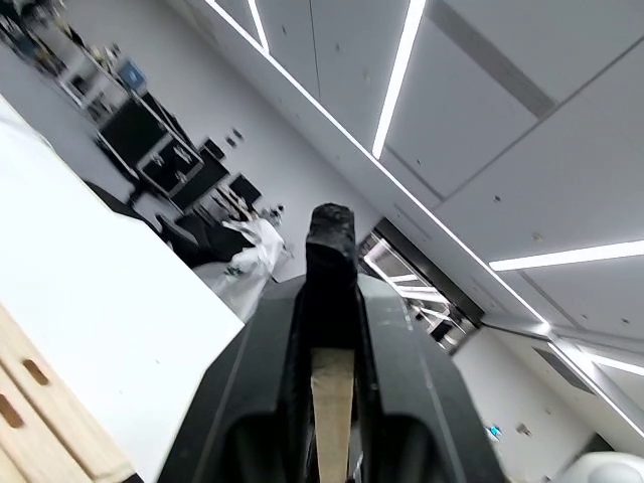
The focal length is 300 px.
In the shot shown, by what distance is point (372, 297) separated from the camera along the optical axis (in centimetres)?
7.4

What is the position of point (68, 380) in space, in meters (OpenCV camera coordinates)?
(-0.243, 0.110, 0.285)

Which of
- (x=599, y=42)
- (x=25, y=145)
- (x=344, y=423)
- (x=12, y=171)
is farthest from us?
(x=599, y=42)

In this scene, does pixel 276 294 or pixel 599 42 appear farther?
pixel 599 42

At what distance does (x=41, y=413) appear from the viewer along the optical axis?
0.739 ft

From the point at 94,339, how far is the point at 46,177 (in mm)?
417

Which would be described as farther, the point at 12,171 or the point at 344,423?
the point at 12,171

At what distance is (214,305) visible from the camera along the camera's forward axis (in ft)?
2.34

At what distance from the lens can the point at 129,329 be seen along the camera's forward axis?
414mm

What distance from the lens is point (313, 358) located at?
0.08m

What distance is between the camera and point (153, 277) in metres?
0.59

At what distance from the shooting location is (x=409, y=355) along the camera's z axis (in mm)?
57

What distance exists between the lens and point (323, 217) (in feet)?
0.26

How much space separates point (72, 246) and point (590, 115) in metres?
2.64

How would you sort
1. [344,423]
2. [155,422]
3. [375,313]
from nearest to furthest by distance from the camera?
1. [375,313]
2. [344,423]
3. [155,422]

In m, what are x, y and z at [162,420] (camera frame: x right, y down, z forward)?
(-0.184, 0.173, 0.339)

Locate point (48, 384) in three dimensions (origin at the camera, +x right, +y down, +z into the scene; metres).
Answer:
(-0.228, 0.099, 0.246)

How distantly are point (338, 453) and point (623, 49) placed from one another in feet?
7.82

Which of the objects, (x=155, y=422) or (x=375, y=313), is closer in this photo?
(x=375, y=313)

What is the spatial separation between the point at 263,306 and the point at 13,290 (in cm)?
39.4

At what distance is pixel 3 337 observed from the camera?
245mm

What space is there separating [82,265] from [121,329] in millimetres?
128

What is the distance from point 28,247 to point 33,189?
0.612 feet
